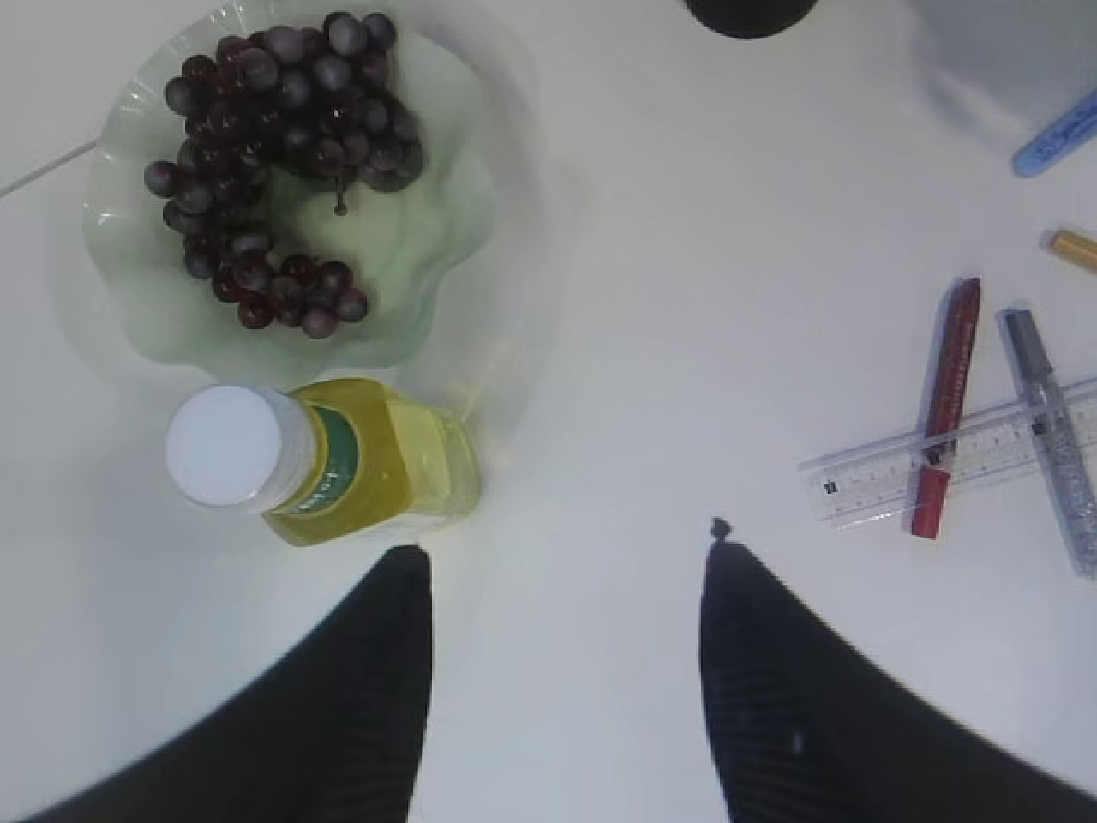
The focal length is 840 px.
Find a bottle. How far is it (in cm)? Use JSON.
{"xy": [333, 458], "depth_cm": 29.0}
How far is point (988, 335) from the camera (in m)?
0.43
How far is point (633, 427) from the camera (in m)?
0.45
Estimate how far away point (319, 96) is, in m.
0.42
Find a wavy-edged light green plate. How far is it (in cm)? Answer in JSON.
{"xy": [405, 239], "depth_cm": 47.7}
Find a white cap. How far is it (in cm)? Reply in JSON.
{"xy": [242, 444], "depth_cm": 25.7}
